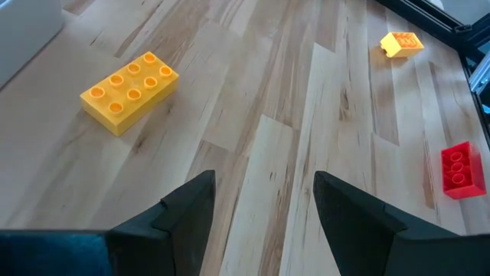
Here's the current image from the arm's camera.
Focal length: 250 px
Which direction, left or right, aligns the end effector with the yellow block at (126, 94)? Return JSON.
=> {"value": "left"}
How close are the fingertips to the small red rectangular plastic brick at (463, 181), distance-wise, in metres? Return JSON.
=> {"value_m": 0.284}
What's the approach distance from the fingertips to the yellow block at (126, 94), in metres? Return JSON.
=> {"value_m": 0.075}
